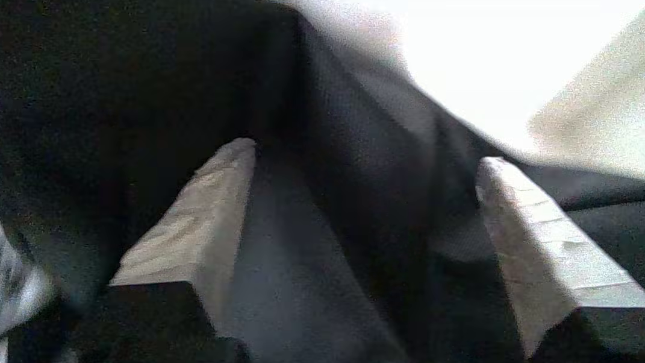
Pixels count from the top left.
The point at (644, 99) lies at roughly 20.9 in from the camera.
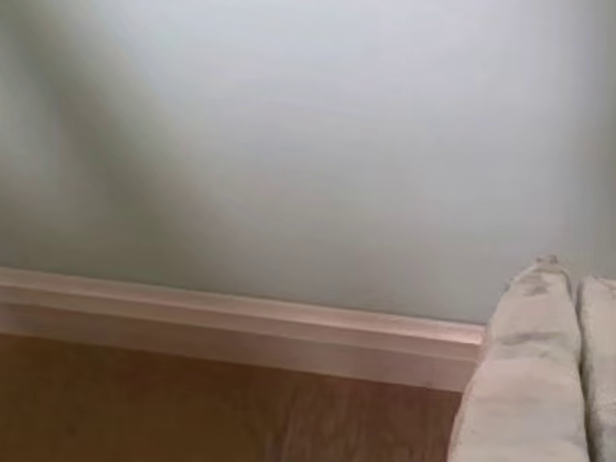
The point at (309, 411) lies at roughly 30.2 in from the camera.
